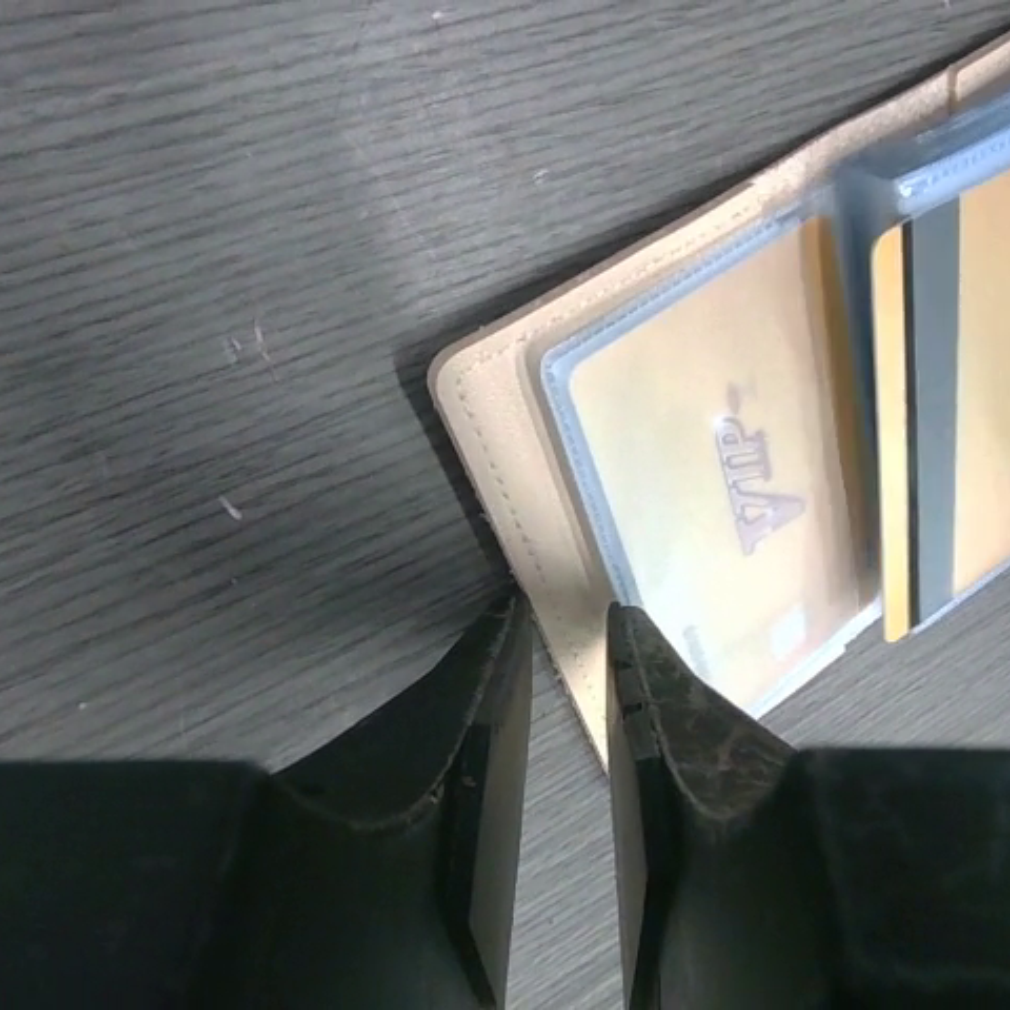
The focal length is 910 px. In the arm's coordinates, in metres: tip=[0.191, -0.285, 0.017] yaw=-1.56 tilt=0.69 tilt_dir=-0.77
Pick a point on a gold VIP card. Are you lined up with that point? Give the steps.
Gold VIP card: at (699, 390)
Going straight down, the gripper lands at: (557, 617)
Gap right in the picture ≈ 0.024 m
Gap up in the picture ≈ 0.036 m
Picture right, in the arm's axes = (cos(yaw), sin(yaw)) = (cos(-1.56), sin(-1.56)) = (0.011, -1.000)
Picture up, in the arm's axes = (-sin(yaw), cos(yaw)) = (1.000, 0.011)
Move = gap right · picture right + gap up · picture up = 0.024 · (0.011, -1.000) + 0.036 · (1.000, 0.011) = (0.036, -0.024) m
Target = tip + move = (0.191, -0.285) + (0.036, -0.024) = (0.227, -0.309) m
Distance to move = √(0.036² + (-0.024)²) = 0.043 m
Lined up (within 0.02 m)? 0.043 ≥ 0.02, so no
